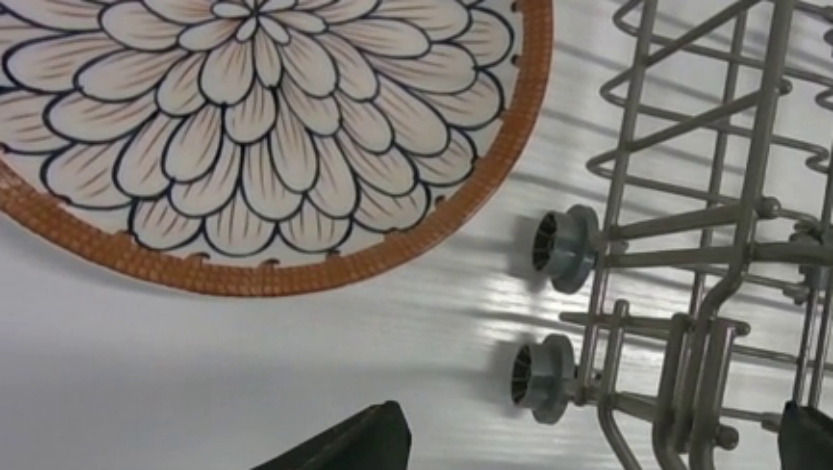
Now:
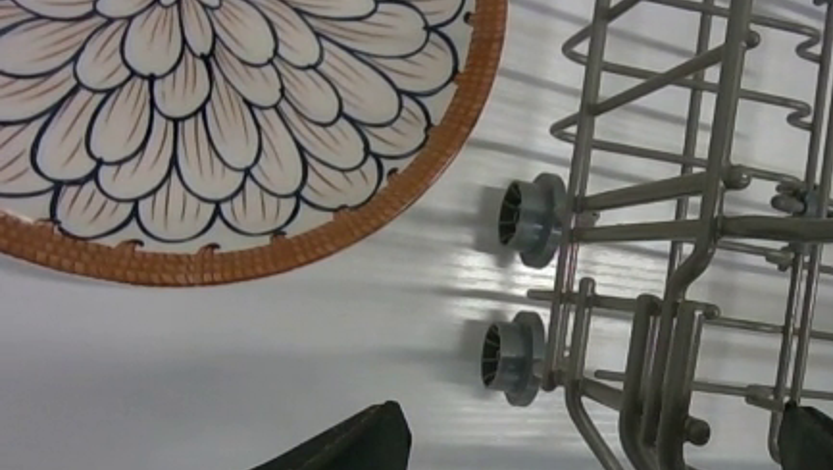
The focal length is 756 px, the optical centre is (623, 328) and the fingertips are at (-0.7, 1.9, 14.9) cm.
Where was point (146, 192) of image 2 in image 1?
[213, 209]
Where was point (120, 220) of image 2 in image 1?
[189, 234]
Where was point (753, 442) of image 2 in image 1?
out of view
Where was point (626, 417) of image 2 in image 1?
[658, 426]
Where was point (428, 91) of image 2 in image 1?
[475, 125]
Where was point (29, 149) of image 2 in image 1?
[112, 166]
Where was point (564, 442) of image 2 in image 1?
[587, 462]
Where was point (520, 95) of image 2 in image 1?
[558, 133]
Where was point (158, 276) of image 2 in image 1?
[224, 286]
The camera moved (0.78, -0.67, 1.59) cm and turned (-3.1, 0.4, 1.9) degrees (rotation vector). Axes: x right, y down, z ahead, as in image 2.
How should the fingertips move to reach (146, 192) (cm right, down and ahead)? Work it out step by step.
Match in image 1: (213, 209)
Lens distortion: small
With the camera's turn undone = (213, 209) rotated by (3.1, -0.4, -1.9) degrees = (198, 180)
Shift in x = 198 - 146 = 52 px
Pixels from centre = 198 - 623 = -425 px
Depth = (focal length * move right - pixels from centre * move ahead) / shift = (756 * 0.78 - (-425) * 1.59) / 52 = (589.68 - (-675.75)) / 52 = 1265.43 / 52 = 24.3 cm
Right of the camera ~ -15.5 cm
Down from the camera ~ -4.4 cm
From the fingertips = (right, down, depth) - fingertips = (-15.5, -4.4, 24.3) - (-0.7, 1.9, 14.9) = (-14.8, -6.3, 9.4) cm
Would closing now pinch that exact spot? no
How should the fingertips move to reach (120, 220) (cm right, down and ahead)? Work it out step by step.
Match in image 1: (189, 234)
Lens distortion: small
With the camera's turn undone = (189, 234) rotated by (3.1, -0.4, -1.9) degrees = (175, 206)
Shift in x = 175 - 120 = 55 px
Pixels from centre = 175 - 623 = -448 px
Depth = (focal length * move right - pixels from centre * move ahead) / shift = (756 * 0.78 - (-448) * 1.59) / 55 = (589.68 - (-712.32)) / 55 = 1302 / 55 = 23.7 cm
Right of the camera ~ -16.0 cm
Down from the camera ~ -3.4 cm
From the fingertips = (right, down, depth) - fingertips = (-16.0, -3.4, 23.7) - (-0.7, 1.9, 14.9) = (-15.3, -5.3, 8.8) cm
Would closing now pinch that exact spot? no
